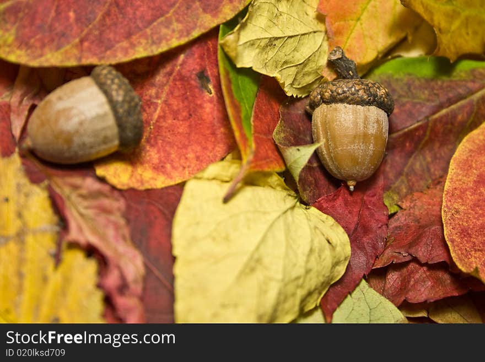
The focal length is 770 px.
How wide must the gripper open to fit around the acorn near (x=350, y=125)? [mm]
18 mm.
How long does the acorn nut shell near (x=86, y=118) measure from end to end? [mm]
25 mm.
How far off is the acorn cap near (x=351, y=95) from the mottled red leaf near (x=174, y=118)? [mm]
41 mm.
